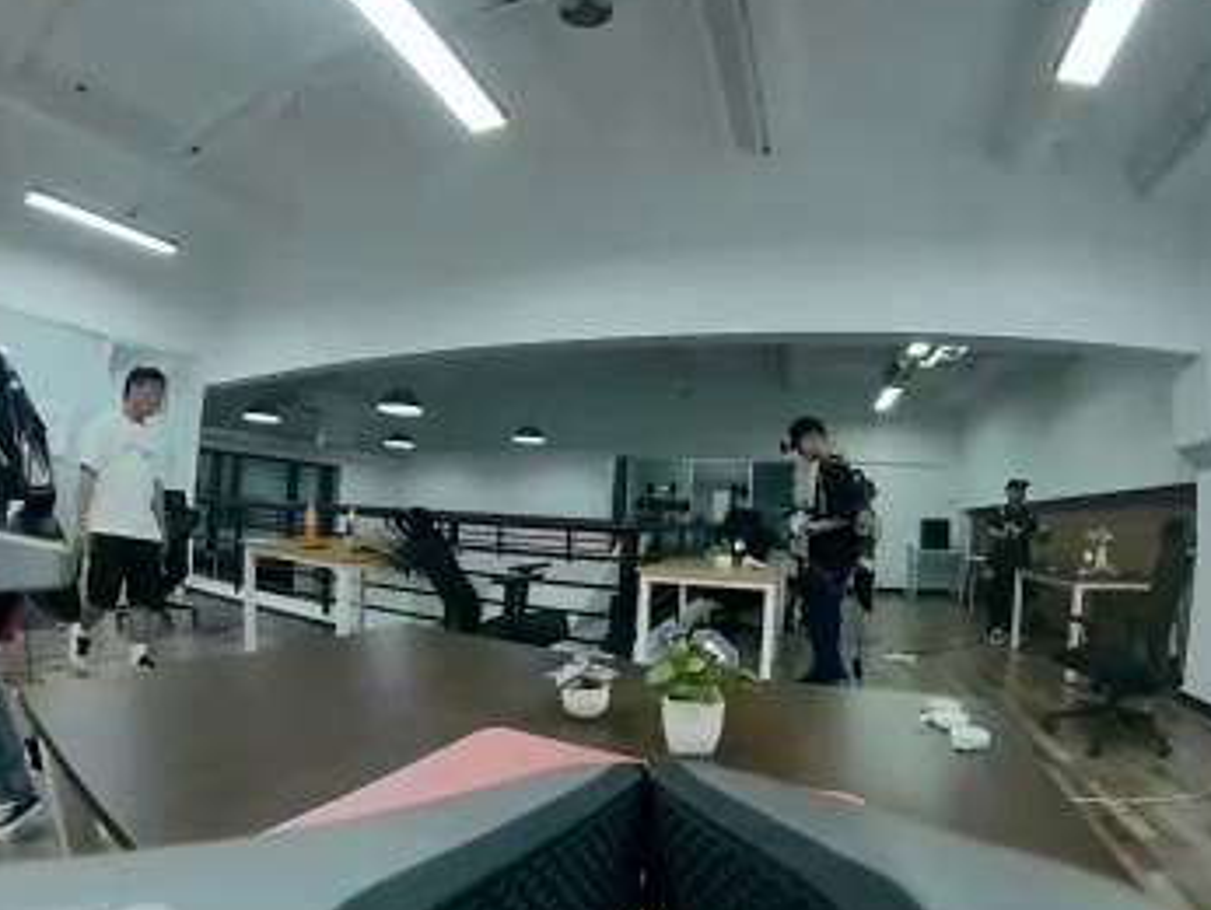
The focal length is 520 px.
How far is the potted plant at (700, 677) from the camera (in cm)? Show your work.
Physical span ~ 13.2 cm
Edge pixels: (665, 735), (725, 637)
Apparent span = sqrt((725 - 665)**2 + (735 - 637)**2) = 115 px
Depth = focal length * physical span / apparent span = 520 * 13.2 / 115 = 59.7 cm
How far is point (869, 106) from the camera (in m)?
2.388
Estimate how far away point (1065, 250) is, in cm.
232.5
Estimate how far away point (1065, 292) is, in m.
2.335
